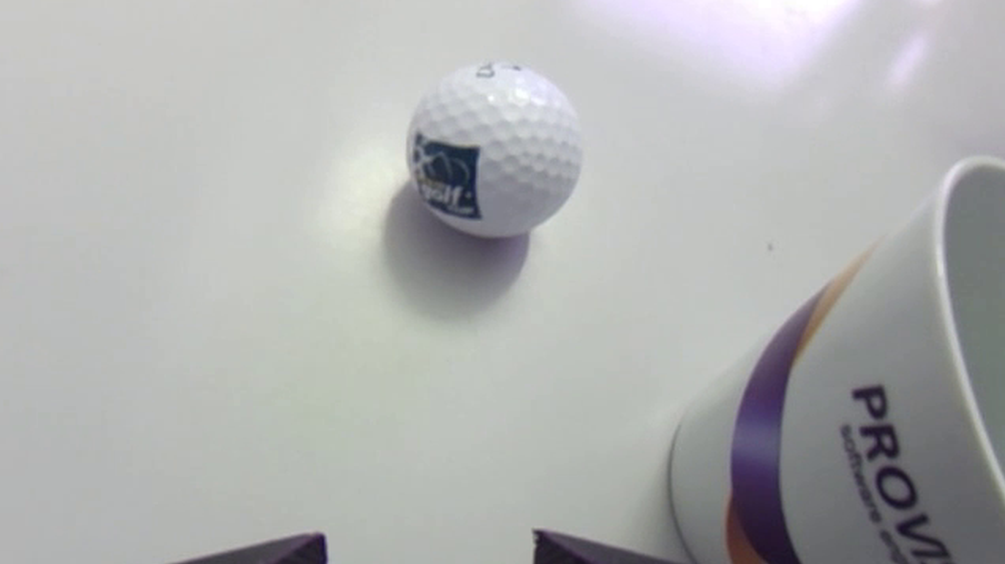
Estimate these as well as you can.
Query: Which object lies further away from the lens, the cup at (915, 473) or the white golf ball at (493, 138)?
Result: white golf ball
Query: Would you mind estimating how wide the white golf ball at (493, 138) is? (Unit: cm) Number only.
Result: 3.9
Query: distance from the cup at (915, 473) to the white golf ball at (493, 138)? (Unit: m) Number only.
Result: 0.106
